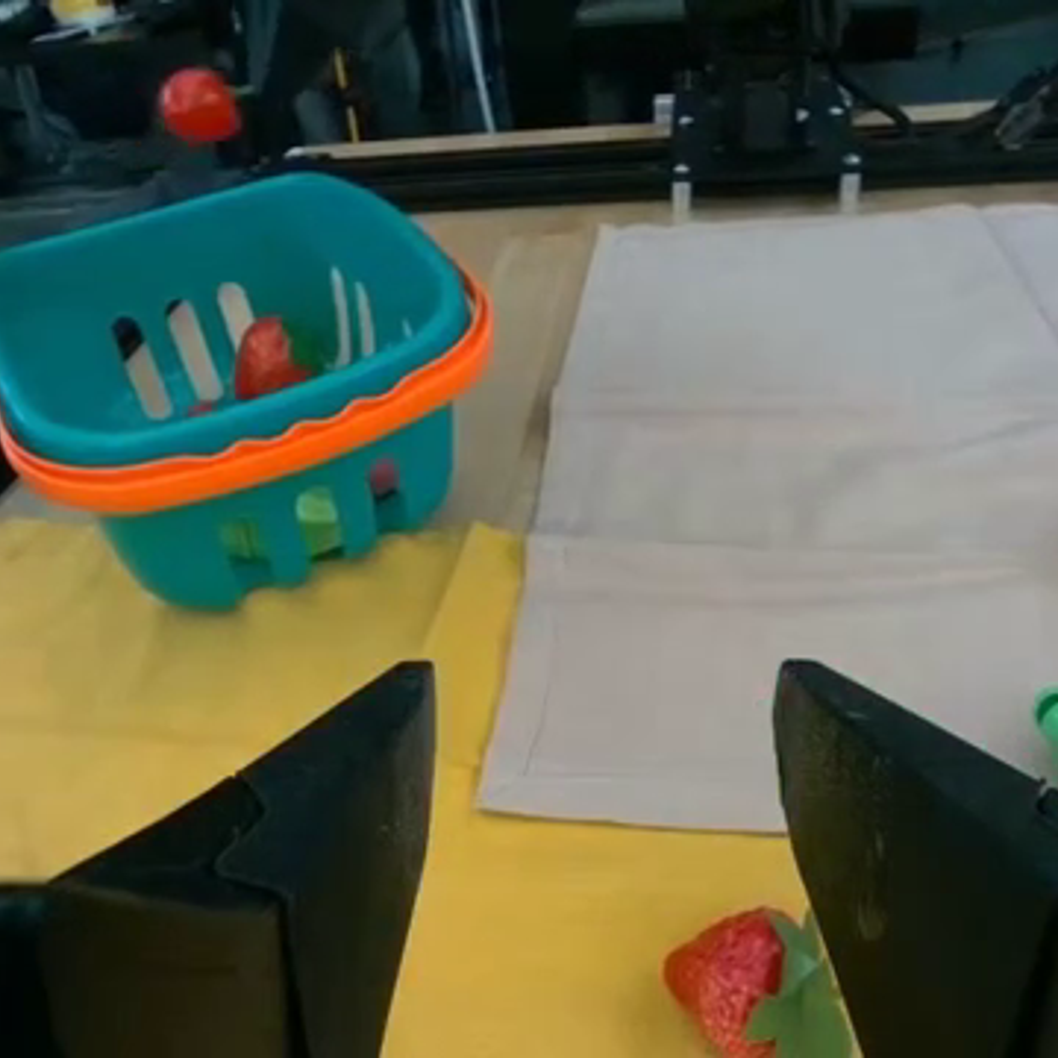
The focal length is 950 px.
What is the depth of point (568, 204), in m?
0.651
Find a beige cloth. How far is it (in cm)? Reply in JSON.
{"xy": [865, 392], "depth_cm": 42.7}
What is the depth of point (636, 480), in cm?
39.2
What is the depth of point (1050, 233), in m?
0.536
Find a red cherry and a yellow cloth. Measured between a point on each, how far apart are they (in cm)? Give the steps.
Red cherry: pixel (201, 113), depth ≈ 33.2 cm
Yellow cloth: pixel (42, 706), depth ≈ 32.6 cm
Difference across the image ≈ 21.4 cm
Depth difference = 33.2 - 32.6 = 0.6 cm
Straight-line distance = √(difference across the image² + depth difference²) = √(21.4² + 0.6²) = 21.4 cm
